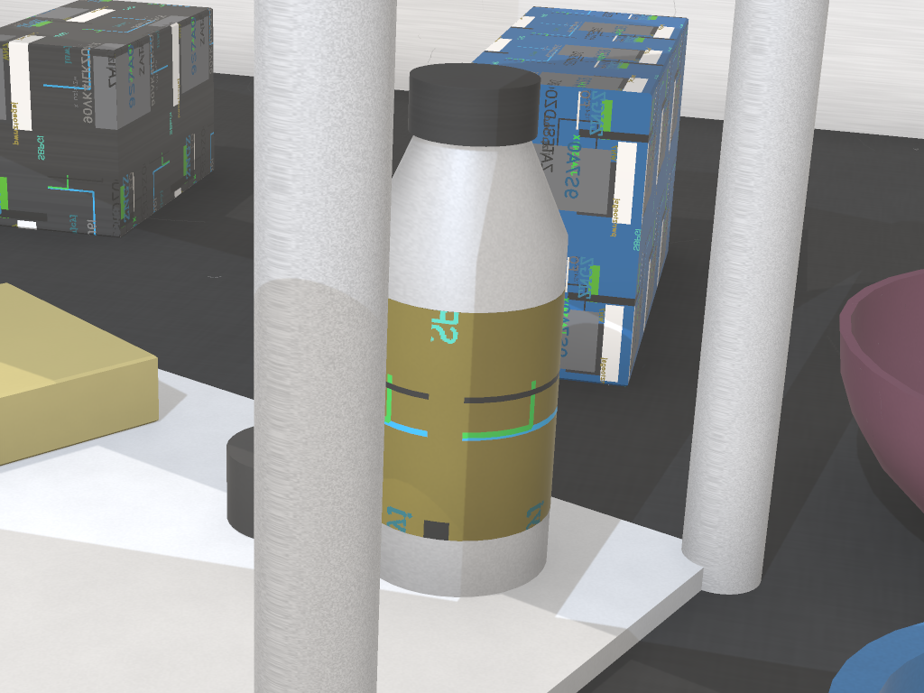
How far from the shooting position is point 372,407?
262 millimetres

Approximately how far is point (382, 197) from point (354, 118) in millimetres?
14

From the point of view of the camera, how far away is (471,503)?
39.2 cm

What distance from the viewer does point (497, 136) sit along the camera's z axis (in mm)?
371

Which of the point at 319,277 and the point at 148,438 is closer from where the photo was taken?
the point at 319,277

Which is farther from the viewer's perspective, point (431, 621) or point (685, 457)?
point (685, 457)

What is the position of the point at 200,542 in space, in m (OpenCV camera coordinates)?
(-0.066, 0.049, 0.421)

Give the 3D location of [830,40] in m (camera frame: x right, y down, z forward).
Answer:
(0.204, -0.170, 0.923)

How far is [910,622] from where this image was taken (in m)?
0.411

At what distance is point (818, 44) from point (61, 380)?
0.737 feet

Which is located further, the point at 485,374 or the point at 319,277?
the point at 485,374

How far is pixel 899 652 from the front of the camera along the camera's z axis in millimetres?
302

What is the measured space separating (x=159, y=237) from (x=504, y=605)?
0.339m

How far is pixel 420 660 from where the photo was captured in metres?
0.372

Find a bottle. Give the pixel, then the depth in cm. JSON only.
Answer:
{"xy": [471, 337], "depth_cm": 37.7}

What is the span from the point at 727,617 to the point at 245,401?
17.2cm

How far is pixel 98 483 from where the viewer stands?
0.451 m

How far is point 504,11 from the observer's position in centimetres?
96.2
